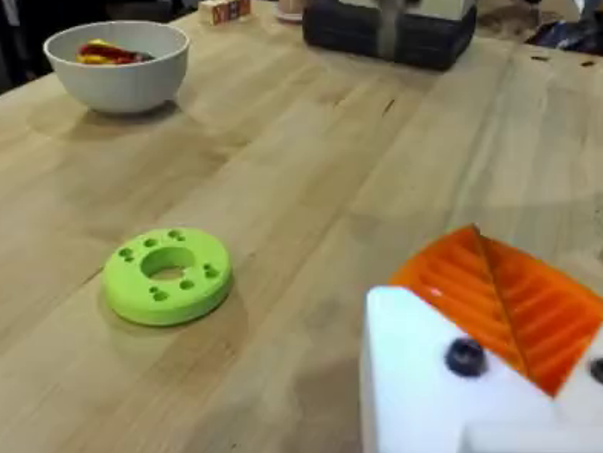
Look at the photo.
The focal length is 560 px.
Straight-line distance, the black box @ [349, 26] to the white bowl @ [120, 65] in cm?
36.5 cm.
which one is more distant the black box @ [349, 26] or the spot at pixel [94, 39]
The black box @ [349, 26].
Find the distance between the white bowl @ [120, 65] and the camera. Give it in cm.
56.9 cm.
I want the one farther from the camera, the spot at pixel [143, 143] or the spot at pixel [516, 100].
The spot at pixel [516, 100].
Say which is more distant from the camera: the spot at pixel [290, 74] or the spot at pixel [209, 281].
The spot at pixel [290, 74].
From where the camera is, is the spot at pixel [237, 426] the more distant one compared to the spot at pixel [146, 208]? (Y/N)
N.
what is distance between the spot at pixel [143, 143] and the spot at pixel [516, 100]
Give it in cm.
46.2 cm.
